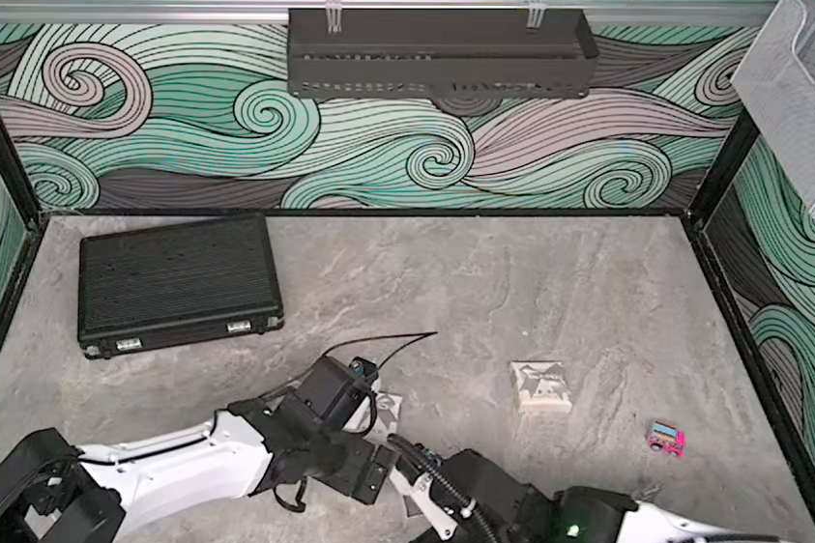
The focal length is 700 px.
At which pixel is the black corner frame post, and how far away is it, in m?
(21, 185), 1.204 m
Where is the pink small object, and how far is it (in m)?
(660, 436), 0.930 m
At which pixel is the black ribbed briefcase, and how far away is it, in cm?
(201, 280), 104.7 cm
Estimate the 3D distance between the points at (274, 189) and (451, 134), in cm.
31.9
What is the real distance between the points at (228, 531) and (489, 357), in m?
0.45
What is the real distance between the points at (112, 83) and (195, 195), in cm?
24.1
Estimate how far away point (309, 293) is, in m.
1.12
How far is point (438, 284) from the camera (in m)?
1.15
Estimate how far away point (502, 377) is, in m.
1.03
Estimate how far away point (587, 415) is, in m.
0.98
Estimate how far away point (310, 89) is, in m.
1.07
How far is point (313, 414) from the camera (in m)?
0.69
